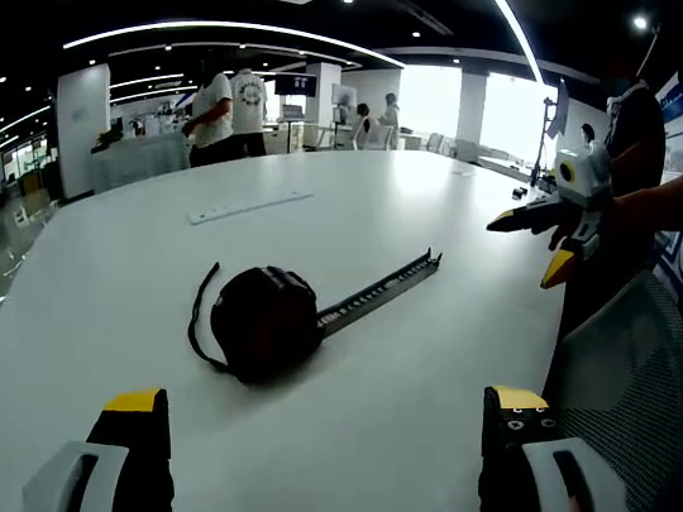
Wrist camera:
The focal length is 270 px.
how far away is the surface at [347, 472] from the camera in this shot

139 mm

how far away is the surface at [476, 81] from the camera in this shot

4309 mm

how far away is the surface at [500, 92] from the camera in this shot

4044 mm

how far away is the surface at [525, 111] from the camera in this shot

3798 mm

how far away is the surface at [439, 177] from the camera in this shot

970 mm

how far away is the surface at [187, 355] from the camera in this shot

209 mm

